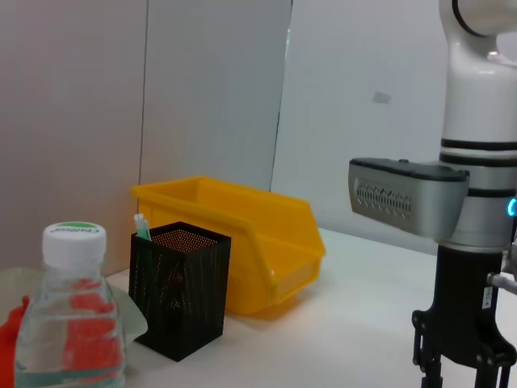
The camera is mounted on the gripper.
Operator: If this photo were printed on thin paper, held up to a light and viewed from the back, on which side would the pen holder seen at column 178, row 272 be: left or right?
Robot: Right.
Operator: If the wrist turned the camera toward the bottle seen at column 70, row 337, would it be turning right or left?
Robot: Left.
